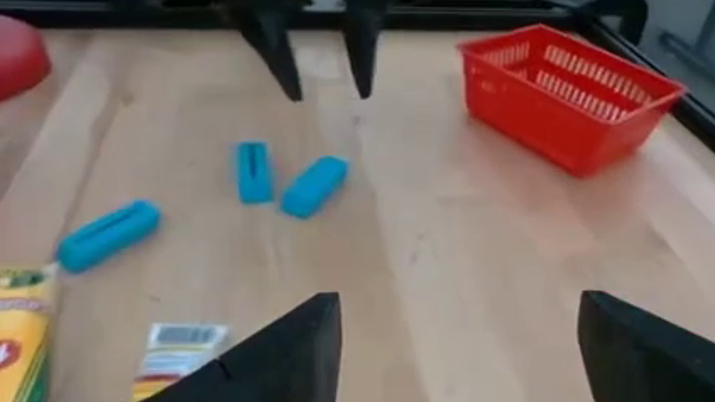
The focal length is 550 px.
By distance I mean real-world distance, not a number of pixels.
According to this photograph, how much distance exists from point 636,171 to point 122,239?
36.9 centimetres

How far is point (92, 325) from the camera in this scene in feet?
0.942

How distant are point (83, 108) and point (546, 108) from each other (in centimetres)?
36.3

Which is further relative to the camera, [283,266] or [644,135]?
[644,135]

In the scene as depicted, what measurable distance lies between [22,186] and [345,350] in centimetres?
24.8

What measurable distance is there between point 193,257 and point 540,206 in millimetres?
230

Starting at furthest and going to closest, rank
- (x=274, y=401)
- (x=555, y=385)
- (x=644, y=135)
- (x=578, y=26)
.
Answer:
(x=578, y=26) → (x=644, y=135) → (x=555, y=385) → (x=274, y=401)

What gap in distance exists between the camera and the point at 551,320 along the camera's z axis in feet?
0.965

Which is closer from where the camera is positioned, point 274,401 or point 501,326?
point 274,401

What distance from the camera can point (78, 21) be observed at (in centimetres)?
58.2

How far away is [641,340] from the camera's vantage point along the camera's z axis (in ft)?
0.258

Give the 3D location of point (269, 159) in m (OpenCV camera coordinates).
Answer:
(-0.063, -0.030, 0.411)

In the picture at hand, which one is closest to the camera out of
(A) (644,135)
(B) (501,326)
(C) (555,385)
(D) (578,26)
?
(C) (555,385)

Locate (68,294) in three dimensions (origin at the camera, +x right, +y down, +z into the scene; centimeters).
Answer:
(-15.2, 5.0, 30.2)

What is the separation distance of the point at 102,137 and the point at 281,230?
0.570 ft

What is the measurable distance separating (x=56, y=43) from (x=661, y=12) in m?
3.437

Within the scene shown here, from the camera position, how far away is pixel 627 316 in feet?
0.286

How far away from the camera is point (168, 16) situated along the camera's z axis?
58.8cm

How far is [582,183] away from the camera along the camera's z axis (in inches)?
15.78

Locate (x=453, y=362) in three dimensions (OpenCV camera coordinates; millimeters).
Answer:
(49, 82, 271)

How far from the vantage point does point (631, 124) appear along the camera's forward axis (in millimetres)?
383

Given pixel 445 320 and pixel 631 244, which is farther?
pixel 631 244

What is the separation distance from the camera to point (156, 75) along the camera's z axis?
0.513 metres
